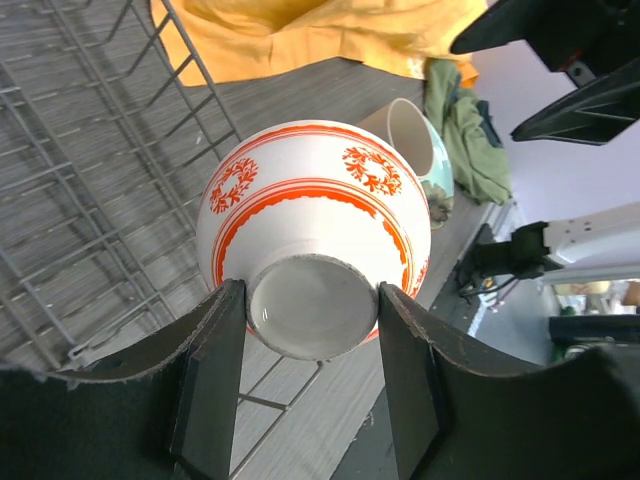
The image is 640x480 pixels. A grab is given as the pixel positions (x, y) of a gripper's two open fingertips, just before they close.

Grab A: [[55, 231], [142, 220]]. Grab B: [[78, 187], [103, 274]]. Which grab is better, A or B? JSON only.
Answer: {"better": "A", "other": "slips"}

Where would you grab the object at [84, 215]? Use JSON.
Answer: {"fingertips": [[45, 254], [129, 211]]}

